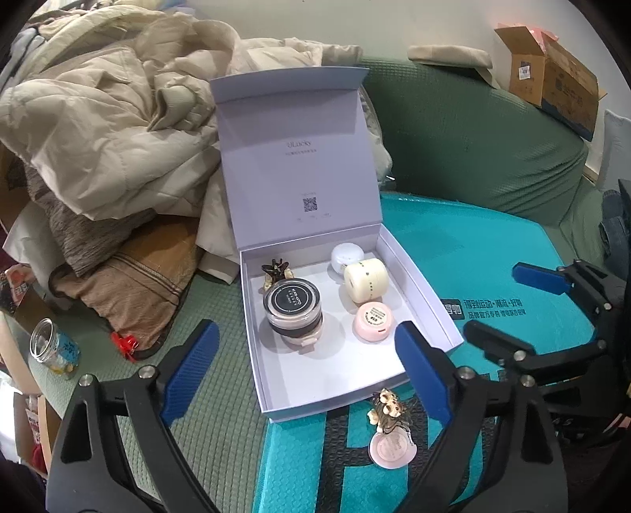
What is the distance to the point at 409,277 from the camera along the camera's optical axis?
310mm

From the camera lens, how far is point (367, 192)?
34.8cm

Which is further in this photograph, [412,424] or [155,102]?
[155,102]

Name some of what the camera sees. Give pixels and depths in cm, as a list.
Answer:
- open hinged gift box [418, 284]: 29.1 cm
- flat pink round compact [392, 450]: 17.6 cm
- teal foam mat [473, 245]: 40.1 cm
- small beige-and-brown hair clip [389, 407]: 18.7 cm

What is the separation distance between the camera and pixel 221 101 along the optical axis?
0.283 metres

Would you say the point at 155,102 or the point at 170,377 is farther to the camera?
the point at 155,102

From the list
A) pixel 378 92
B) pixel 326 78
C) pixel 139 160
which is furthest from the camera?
pixel 378 92

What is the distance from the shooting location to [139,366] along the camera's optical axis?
0.254 meters

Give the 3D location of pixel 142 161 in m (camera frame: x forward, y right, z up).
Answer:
(0.230, -0.203, 0.112)

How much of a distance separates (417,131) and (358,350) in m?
0.467

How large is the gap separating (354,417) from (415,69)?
611 millimetres

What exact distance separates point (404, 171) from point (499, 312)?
379 millimetres

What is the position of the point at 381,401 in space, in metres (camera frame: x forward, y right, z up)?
(0.197, 0.072, -0.145)

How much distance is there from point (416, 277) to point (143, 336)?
389 mm

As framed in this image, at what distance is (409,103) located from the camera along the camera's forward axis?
419 mm

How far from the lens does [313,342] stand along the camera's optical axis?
0.268 m

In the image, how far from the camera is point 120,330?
0.886 feet

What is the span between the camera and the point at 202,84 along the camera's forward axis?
0.902 ft
